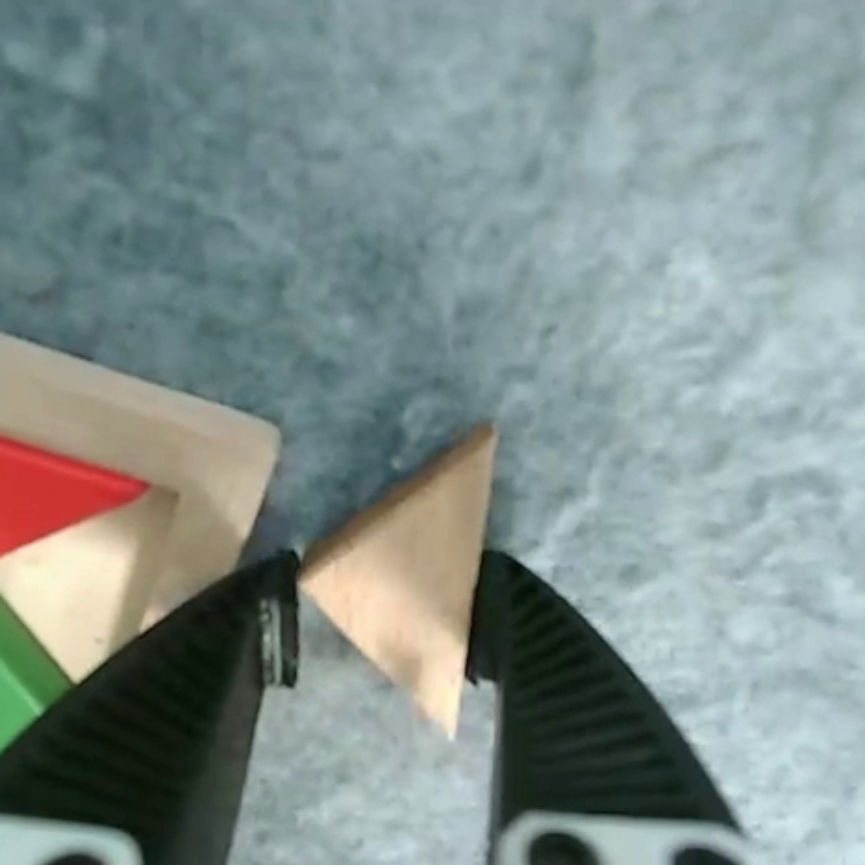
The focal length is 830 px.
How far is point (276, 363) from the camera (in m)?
0.106
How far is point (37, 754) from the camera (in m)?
0.083
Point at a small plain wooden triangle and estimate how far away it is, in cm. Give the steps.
Pixel: (406, 560)
Edges: (304, 558), (477, 582)
Size in pixels = √((477 − 304)² + (582 − 558)²) = 175 px
Real size ≈ 2.3 cm
Depth = focal length × real size ÷ size in pixels = 830 × 2.3 ÷ 175 = 10.9 cm
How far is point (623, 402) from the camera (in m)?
0.107
